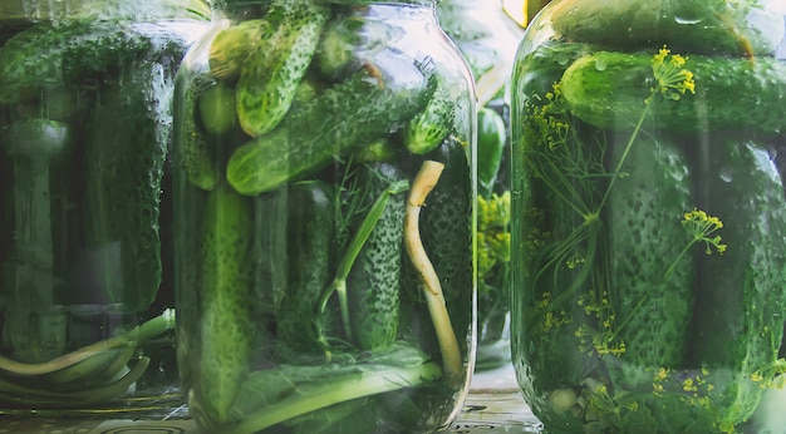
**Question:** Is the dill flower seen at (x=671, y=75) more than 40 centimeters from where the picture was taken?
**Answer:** yes

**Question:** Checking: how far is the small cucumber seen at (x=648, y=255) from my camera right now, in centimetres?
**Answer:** 70.9 centimeters

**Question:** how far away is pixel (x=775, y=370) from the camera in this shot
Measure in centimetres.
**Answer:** 71.3 centimeters

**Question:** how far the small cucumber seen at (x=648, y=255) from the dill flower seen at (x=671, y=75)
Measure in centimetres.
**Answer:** 8.7 centimeters

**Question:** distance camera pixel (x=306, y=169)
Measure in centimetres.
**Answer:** 70.5 centimeters

